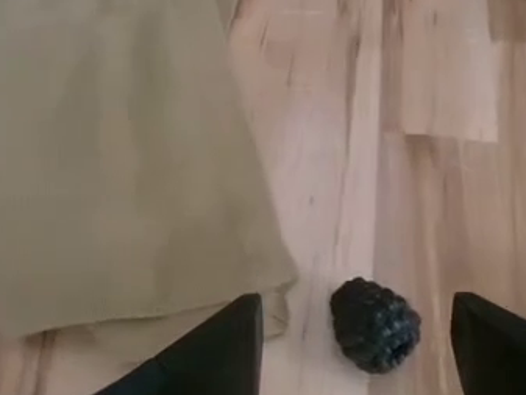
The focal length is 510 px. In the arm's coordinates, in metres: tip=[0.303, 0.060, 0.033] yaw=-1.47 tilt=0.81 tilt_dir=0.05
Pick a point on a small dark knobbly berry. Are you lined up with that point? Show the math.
Small dark knobbly berry: pixel (375, 325)
Where the gripper would land if lowered vertically: (349, 345)
Gap right in the picture ≈ 0.006 m
Gap up in the picture ≈ 0.004 m
Picture right, in the arm's axes = (cos(yaw), sin(yaw)) = (cos(-1.47), sin(-1.47)) = (0.101, -0.995)
Picture up, in the arm's axes = (-sin(yaw), cos(yaw)) = (0.995, 0.101)
Move = gap right · picture right + gap up · picture up = 0.006 · (0.101, -0.995) + 0.004 · (0.995, 0.101) = (0.005, -0.006) m
New position = tip + move = (0.303, 0.060) + (0.005, -0.006) = (0.308, 0.054) m
Length of the move = √(0.005² + (-0.006)²) = 0.008 m
Lined up (within 0.02 m)? 0.008 < 0.02, so yes
